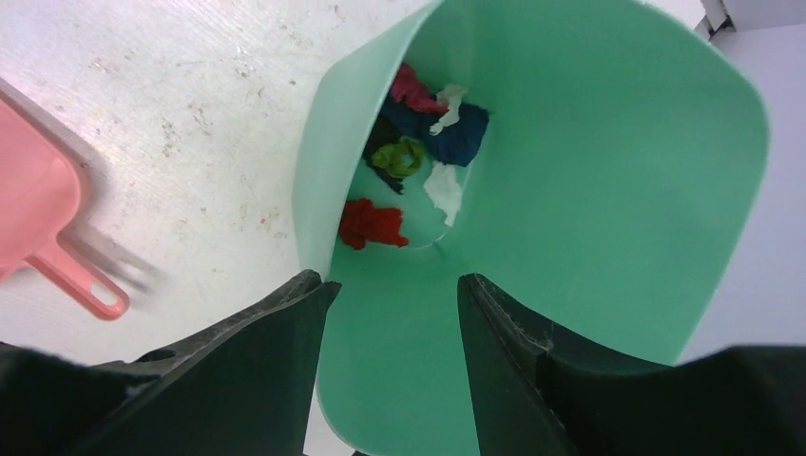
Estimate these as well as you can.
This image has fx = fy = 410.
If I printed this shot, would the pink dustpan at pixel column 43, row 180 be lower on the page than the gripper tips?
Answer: No
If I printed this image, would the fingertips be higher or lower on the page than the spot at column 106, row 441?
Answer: Higher
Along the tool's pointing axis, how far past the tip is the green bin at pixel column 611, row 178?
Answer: Approx. 11.8 cm
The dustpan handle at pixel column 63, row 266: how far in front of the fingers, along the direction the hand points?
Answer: Approx. 10.2 cm
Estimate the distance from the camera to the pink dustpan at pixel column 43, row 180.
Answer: Approx. 33.2 cm
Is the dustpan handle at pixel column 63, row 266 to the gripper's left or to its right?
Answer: Left
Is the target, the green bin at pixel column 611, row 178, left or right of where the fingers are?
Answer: Right
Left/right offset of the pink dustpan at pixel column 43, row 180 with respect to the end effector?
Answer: Left: 28.7 cm
